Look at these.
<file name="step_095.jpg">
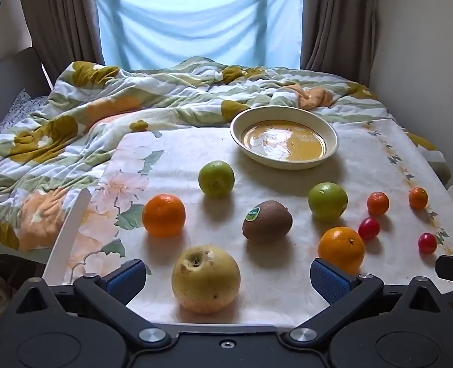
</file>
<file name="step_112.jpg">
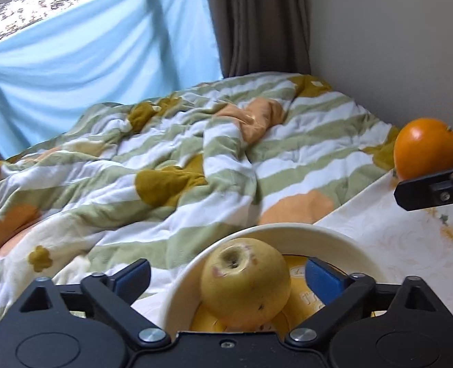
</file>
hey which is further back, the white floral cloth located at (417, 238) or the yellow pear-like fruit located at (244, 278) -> the white floral cloth
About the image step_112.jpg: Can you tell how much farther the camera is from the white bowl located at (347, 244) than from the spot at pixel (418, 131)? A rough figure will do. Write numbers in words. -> eighty-one millimetres
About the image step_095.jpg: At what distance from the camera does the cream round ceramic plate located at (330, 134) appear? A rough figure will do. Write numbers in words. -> four hundred forty-five millimetres
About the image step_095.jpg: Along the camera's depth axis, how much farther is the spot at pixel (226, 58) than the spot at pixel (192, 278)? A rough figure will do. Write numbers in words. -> one thousand two hundred ninety-three millimetres
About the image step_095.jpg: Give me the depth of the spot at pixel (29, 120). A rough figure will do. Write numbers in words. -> eight hundred forty-four millimetres
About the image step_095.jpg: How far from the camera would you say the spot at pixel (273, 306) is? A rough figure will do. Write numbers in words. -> two hundred forty-seven millimetres
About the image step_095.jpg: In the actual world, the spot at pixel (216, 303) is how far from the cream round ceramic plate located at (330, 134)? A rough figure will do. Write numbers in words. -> three hundred sixty-six millimetres
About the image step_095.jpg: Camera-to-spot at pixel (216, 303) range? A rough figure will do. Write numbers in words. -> two hundred twenty millimetres
